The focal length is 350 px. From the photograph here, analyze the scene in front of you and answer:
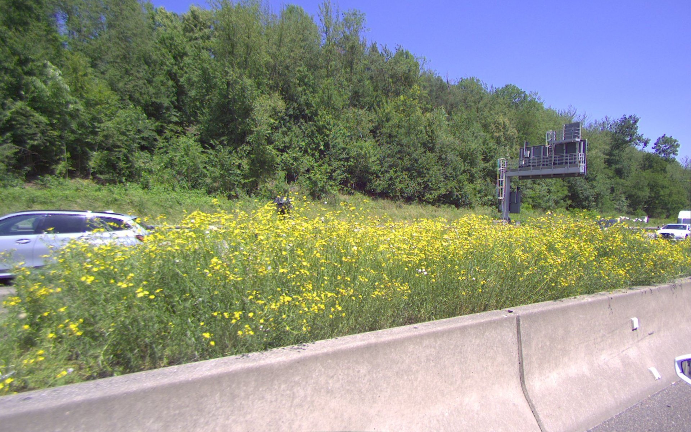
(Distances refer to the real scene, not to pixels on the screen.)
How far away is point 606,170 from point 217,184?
82.2 m

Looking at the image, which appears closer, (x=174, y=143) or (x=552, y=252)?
(x=552, y=252)

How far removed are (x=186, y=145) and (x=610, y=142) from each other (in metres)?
86.2

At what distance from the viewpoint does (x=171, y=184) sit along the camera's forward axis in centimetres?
2733

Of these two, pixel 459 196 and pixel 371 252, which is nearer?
pixel 371 252

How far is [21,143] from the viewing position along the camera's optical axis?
2400cm

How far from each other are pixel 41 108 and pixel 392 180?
31070 millimetres

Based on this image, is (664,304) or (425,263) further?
(664,304)

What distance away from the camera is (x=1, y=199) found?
19202 millimetres

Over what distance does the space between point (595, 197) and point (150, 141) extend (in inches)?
2771

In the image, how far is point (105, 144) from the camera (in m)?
28.4

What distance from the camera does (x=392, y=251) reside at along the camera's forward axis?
2.48 meters

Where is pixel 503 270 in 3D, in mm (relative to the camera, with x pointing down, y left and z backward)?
(412, -1276, -2911)

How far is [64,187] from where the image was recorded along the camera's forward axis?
72.1 ft

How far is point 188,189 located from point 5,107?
11877 mm

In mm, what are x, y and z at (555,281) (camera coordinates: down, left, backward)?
(532, -1831, -3129)

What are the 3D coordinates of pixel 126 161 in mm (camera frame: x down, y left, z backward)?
(-4308, 17286, -27647)

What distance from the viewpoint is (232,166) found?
29398 millimetres

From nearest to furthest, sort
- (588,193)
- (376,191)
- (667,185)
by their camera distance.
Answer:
(376,191)
(588,193)
(667,185)

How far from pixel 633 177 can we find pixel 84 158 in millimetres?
92876

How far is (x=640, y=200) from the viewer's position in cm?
7936

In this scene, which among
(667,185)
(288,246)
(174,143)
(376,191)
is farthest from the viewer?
(667,185)

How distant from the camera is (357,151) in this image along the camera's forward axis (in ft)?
122
